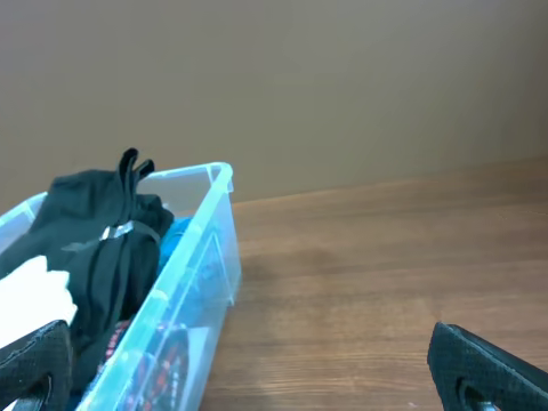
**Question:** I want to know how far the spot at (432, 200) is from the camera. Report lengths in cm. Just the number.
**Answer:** 52.9

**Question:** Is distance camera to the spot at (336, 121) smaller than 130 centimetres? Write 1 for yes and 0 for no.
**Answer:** 1

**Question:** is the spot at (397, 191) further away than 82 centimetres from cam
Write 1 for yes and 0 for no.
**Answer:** 0

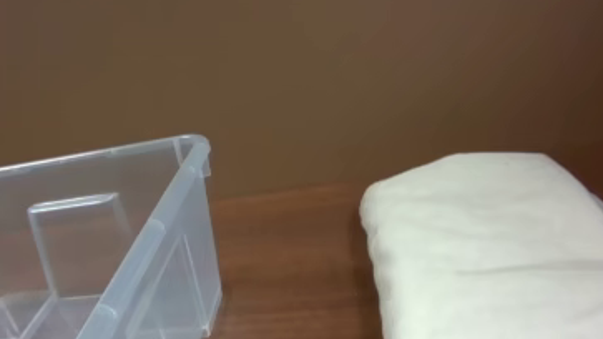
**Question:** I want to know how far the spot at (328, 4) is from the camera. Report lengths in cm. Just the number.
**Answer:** 54.7

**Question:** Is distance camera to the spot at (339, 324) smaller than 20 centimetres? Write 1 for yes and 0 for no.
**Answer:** 0

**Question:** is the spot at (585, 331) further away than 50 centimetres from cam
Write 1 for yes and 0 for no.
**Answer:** 0

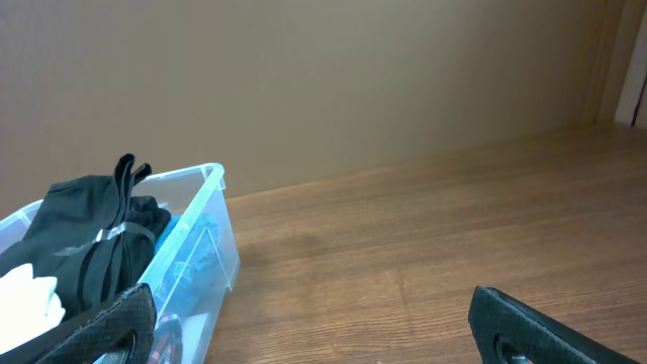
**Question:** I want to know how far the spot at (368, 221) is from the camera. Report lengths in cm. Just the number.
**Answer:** 47.6

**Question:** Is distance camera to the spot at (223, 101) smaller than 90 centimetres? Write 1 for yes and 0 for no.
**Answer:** 1

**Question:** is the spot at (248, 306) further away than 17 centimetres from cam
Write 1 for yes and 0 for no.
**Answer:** 1

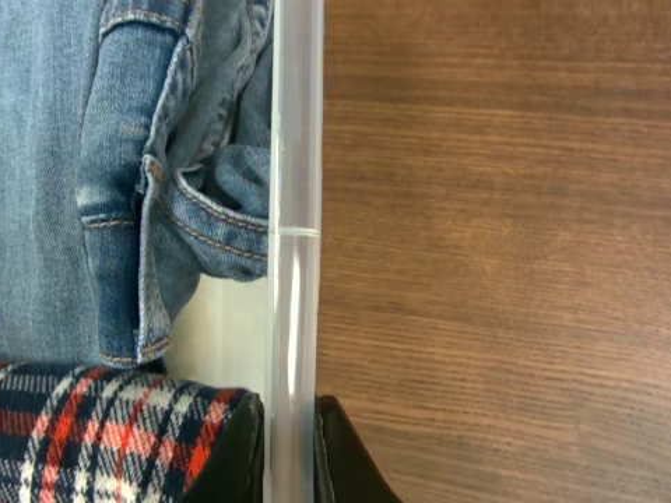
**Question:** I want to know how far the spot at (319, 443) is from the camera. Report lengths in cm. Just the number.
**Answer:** 7.3

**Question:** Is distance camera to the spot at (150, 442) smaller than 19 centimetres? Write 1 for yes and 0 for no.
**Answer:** 1

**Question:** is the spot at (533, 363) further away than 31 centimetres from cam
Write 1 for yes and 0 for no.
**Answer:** 0

